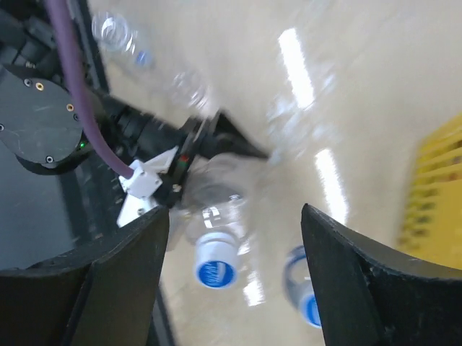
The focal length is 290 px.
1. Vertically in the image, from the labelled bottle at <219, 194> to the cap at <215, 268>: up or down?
Down.
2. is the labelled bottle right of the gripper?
No.
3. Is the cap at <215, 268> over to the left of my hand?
Yes.
